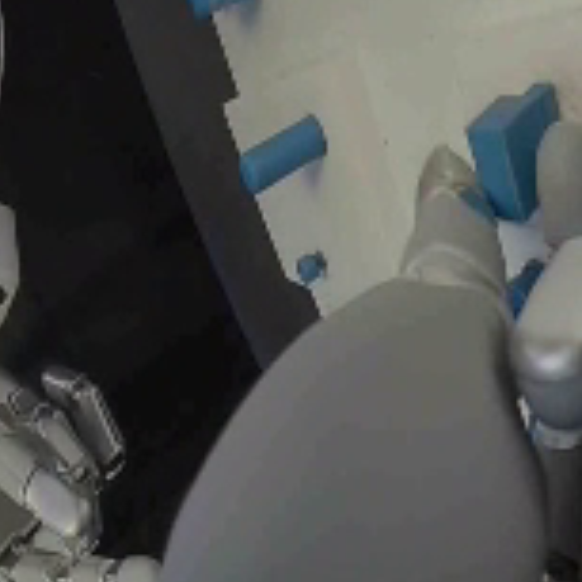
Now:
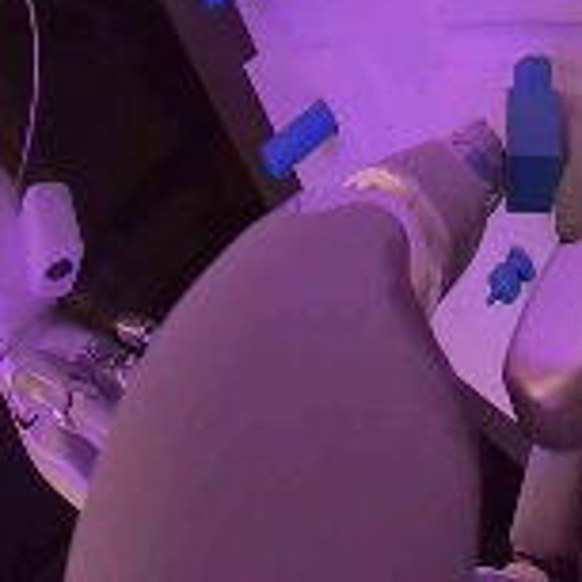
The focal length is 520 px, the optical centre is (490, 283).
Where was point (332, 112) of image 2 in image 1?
[321, 127]
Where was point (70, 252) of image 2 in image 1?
[4, 280]
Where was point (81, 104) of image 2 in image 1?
[41, 180]
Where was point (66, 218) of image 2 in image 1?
[6, 243]
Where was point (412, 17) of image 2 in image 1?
out of view
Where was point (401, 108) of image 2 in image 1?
[401, 113]
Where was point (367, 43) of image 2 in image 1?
[368, 39]
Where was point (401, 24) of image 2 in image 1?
[414, 2]
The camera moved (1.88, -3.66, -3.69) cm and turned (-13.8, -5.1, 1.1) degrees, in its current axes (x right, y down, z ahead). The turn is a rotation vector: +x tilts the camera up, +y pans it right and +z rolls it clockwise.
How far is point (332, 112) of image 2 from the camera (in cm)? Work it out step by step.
Match in image 1: (321, 127)
Lens distortion: too large to triangulate
Depth by eye ≈ 23.5 cm
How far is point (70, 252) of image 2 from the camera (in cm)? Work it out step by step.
Match in image 1: (4, 280)
Lens distortion: too large to triangulate
Depth by eye ≈ 25.6 cm
